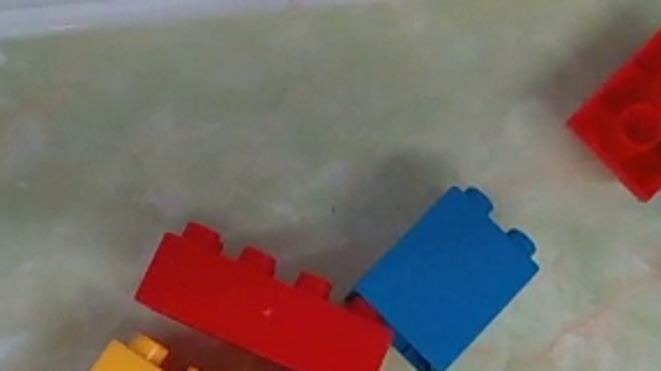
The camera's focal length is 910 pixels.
<question>Viewed upside down, would the square red brick at (659, 107) look higher in the photo than the blue cube at (447, 279)?</question>
<answer>no</answer>
<question>If the image were displayed upside down on a monitor, which of the square red brick at (659, 107) or the long red brick at (263, 307) would a viewer see further up the screen?</question>
<answer>the long red brick</answer>
<question>If you push the blue cube at (447, 279) toward the centre of the photo, on which side of it are you, right or left?</question>
<answer>right</answer>
<question>Which side edge, right or left, could the square red brick at (659, 107) reach only after the longer sideways trip?</question>
<answer>left</answer>
<question>After rotating the picture a whole turn, is the blue cube at (447, 279) on the right or left of the long red brick at (263, 307)?</question>
<answer>right</answer>
